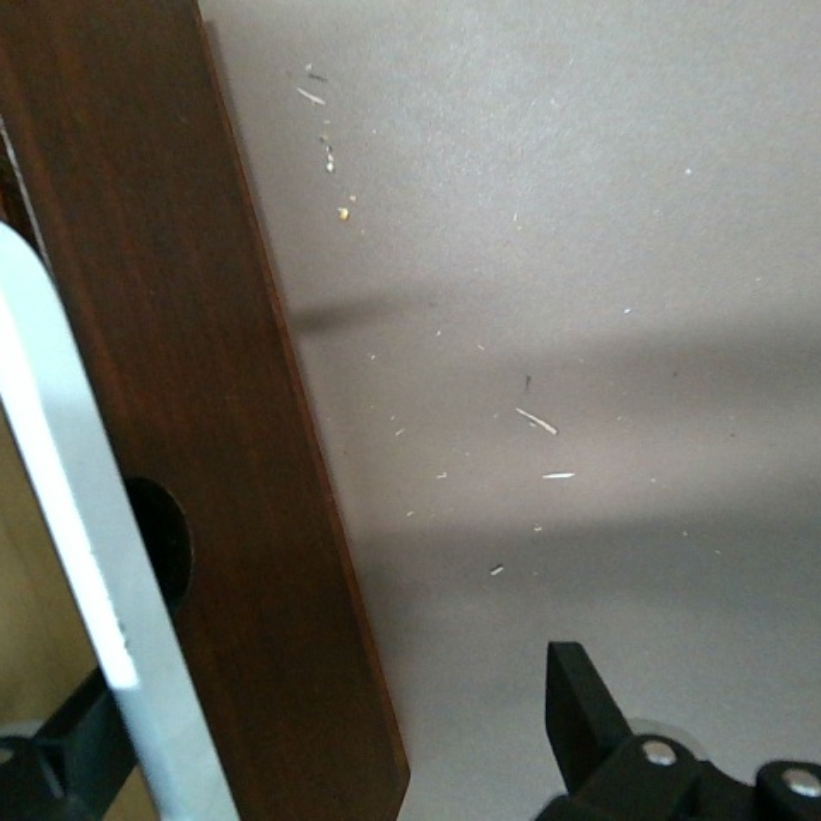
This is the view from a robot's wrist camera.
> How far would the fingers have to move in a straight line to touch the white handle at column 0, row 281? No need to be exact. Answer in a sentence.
The straight-line distance between the gripper tips and the white handle at column 0, row 281 is 12 centimeters.
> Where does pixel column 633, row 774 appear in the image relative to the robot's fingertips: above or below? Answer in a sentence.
Pixel column 633, row 774 appears below the robot's fingertips in the image.
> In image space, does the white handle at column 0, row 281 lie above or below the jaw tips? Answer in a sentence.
In the photo, the white handle at column 0, row 281 is above the jaw tips.
